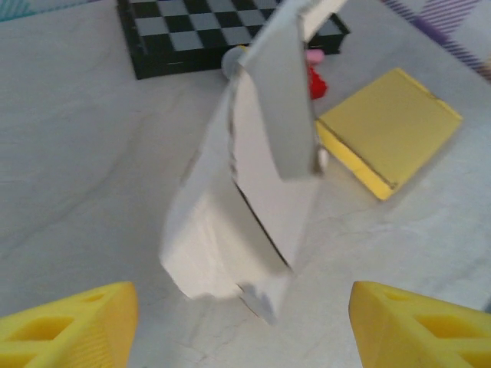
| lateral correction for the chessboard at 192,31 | left |
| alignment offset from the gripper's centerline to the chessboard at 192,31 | left 72 millimeters, then up 83 millimeters |
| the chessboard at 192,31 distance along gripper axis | 431 millimeters |
